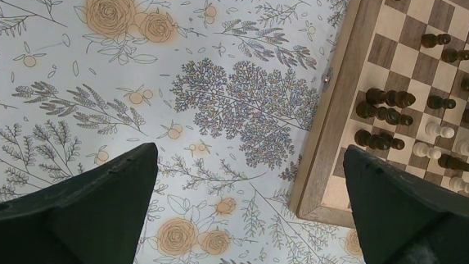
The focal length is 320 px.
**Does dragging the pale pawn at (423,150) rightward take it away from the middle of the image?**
yes

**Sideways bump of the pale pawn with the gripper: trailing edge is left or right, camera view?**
left

